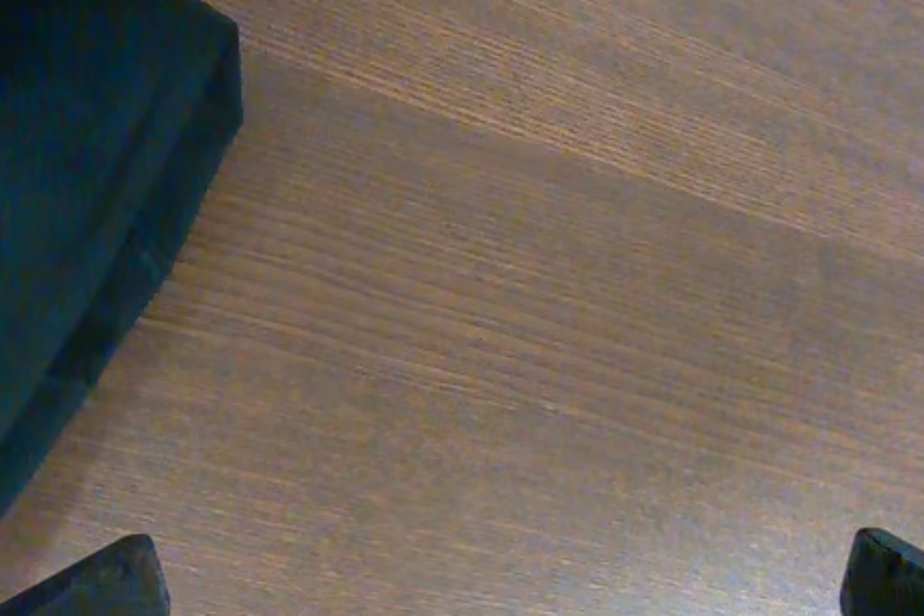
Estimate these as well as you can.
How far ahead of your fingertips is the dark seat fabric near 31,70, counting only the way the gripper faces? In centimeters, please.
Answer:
12.9 centimeters.
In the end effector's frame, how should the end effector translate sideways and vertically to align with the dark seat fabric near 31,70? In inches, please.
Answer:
Left 5.1 inches, up 2.0 inches.
